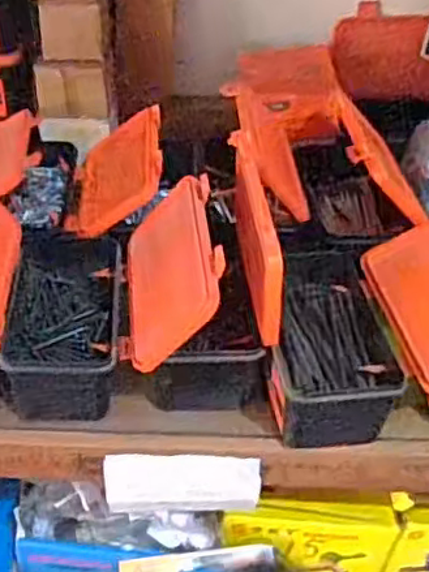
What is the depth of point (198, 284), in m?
0.47
